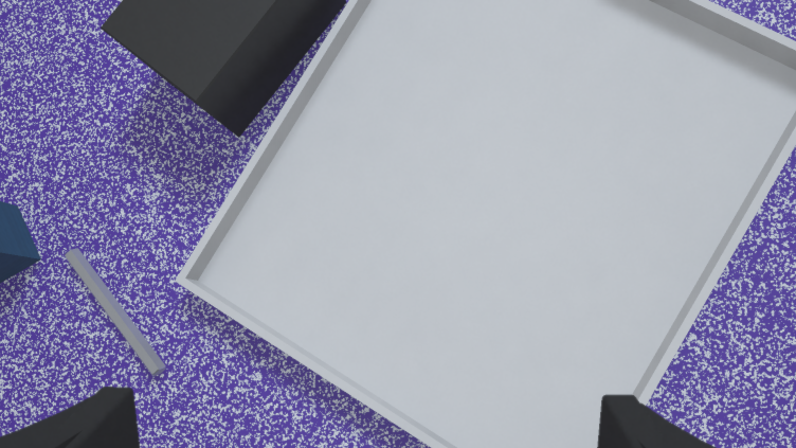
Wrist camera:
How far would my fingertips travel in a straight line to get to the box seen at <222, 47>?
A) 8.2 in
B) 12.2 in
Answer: A
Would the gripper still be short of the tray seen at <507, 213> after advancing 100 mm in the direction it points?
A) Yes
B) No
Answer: A
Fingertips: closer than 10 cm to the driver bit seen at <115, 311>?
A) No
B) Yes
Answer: A
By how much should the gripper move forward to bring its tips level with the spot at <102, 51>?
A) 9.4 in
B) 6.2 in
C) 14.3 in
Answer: A
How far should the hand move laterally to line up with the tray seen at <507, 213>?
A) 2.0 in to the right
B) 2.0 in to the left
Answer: A
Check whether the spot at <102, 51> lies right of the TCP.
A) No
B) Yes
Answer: A
